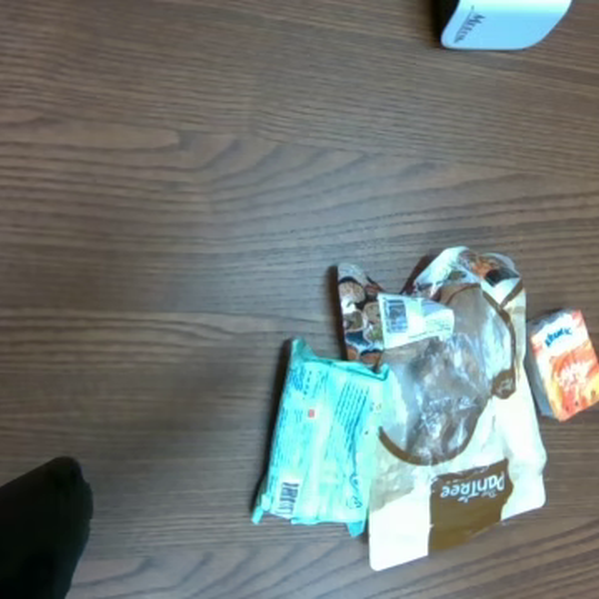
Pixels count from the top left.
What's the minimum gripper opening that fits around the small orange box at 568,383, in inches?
2.1 inches
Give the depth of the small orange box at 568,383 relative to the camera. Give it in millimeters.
414 millimeters
